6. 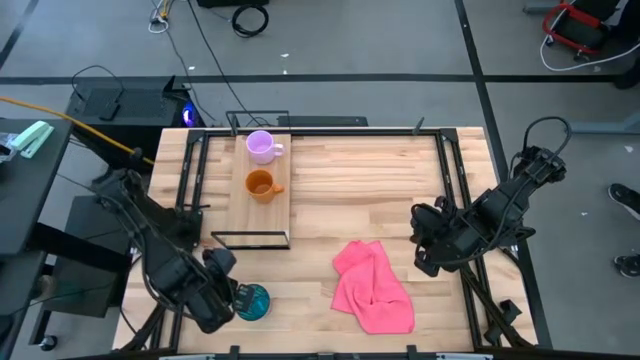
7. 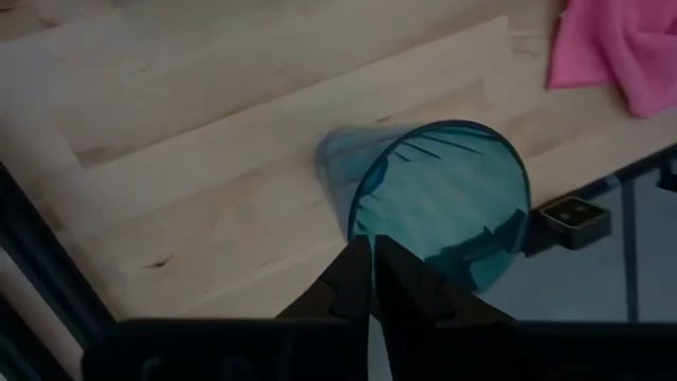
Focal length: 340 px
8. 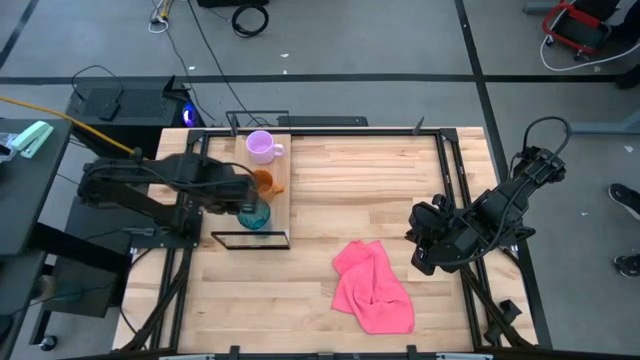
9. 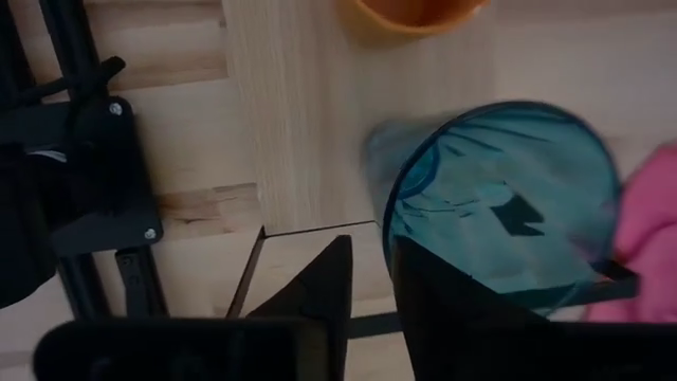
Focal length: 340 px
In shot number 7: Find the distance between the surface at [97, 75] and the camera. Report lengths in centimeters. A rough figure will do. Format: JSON {"value_cm": 24}
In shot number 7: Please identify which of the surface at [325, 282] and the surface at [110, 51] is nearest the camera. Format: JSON {"value": "surface at [325, 282]"}
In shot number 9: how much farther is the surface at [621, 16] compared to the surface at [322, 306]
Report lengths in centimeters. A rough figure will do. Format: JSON {"value_cm": 24}
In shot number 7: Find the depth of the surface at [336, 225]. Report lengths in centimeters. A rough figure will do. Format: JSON {"value_cm": 32}
